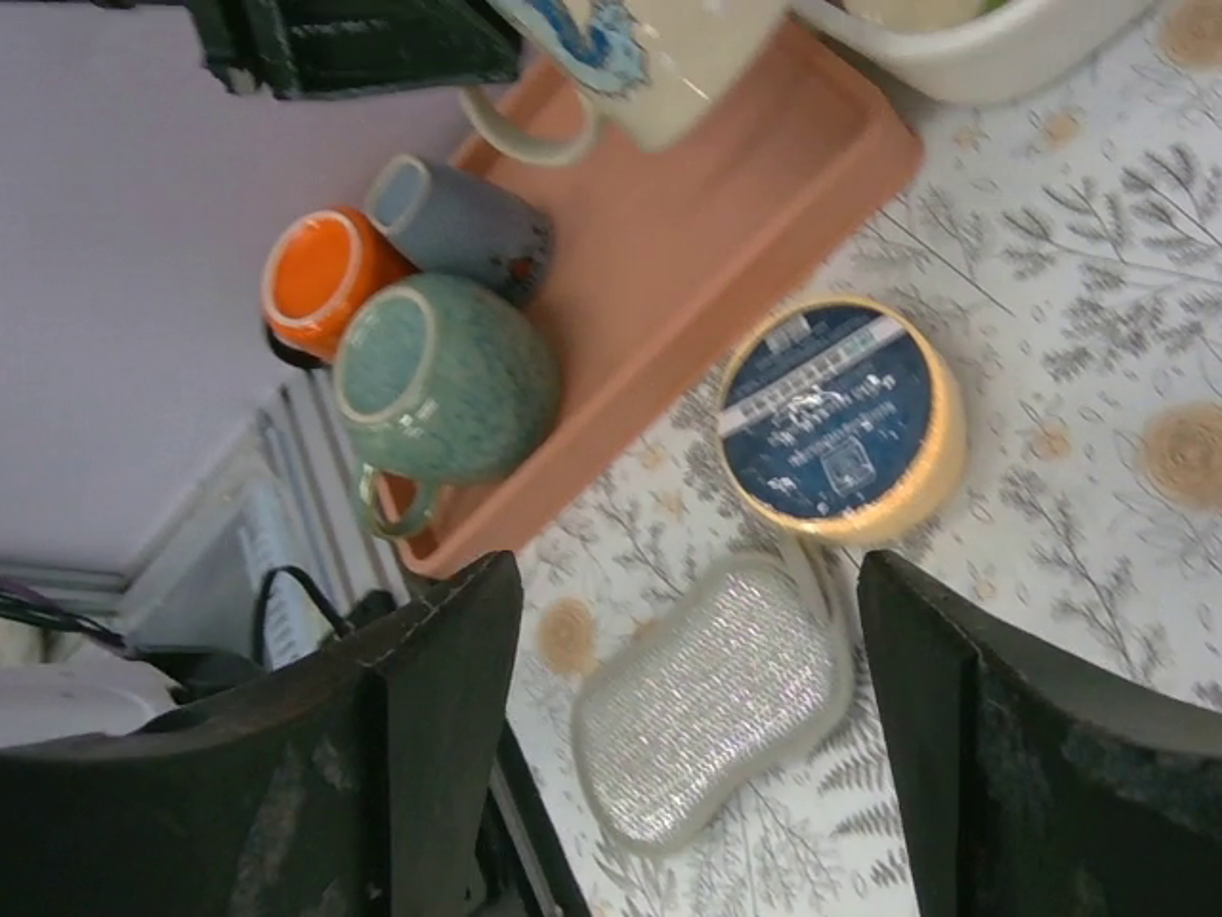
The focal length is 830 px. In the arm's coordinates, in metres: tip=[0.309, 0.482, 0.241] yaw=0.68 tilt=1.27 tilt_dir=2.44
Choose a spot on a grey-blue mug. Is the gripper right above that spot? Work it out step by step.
Grey-blue mug: at (457, 224)
Going straight down, the gripper lands at: (982, 675)
Offset right in the picture ~ -0.219 m
Offset up in the picture ~ 0.235 m
Picture right, in the arm's axes = (cos(yaw), sin(yaw)) = (cos(0.68), sin(0.68)) = (0.778, 0.629)
Picture up, in the arm's axes = (-sin(yaw), cos(yaw)) = (-0.629, 0.778)
Move = offset right * picture right + offset up * picture up = -0.219 * (0.778, 0.629) + 0.235 * (-0.629, 0.778) = (-0.318, 0.045) m
New position = tip + move = (0.309, 0.482) + (-0.318, 0.045) = (-0.009, 0.527) m
Distance to move = sqrt((-0.318)**2 + 0.045**2) = 0.321 m
Lined up (within 0.02 m)? 0.321 >= 0.02, so no
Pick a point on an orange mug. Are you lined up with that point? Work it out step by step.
Orange mug: at (333, 262)
Going straight down, the gripper lands at: (982, 675)
Offset right in the picture ~ -0.291 m
Offset up in the picture ~ 0.225 m
Picture right, in the arm's axes = (cos(yaw), sin(yaw)) = (cos(0.68), sin(0.68)) = (0.778, 0.629)
Picture up, in the arm's axes = (-sin(yaw), cos(yaw)) = (-0.629, 0.778)
Move = offset right * picture right + offset up * picture up = -0.291 * (0.778, 0.629) + 0.225 * (-0.629, 0.778) = (-0.368, -0.008) m
New position = tip + move = (0.309, 0.482) + (-0.368, -0.008) = (-0.059, 0.474) m
Distance to move = sqrt((-0.368)**2 + (-0.008)**2) = 0.368 m
Lined up (within 0.02 m)? 0.368 >= 0.02, so no
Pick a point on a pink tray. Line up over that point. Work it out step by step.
Pink tray: at (699, 224)
Going straight down, the gripper lands at: (982, 675)
Offset right in the picture ~ -0.110 m
Offset up in the picture ~ 0.234 m
Picture right, in the arm's axes = (cos(yaw), sin(yaw)) = (cos(0.68), sin(0.68)) = (0.778, 0.629)
Picture up, in the arm's axes = (-sin(yaw), cos(yaw)) = (-0.629, 0.778)
Move = offset right * picture right + offset up * picture up = -0.110 * (0.778, 0.629) + 0.234 * (-0.629, 0.778) = (-0.233, 0.113) m
New position = tip + move = (0.309, 0.482) + (-0.233, 0.113) = (0.076, 0.595) m
Distance to move = sqrt((-0.233)**2 + 0.113**2) = 0.259 m
Lined up to begin with (within 0.02 m)? 0.259 >= 0.02, so no
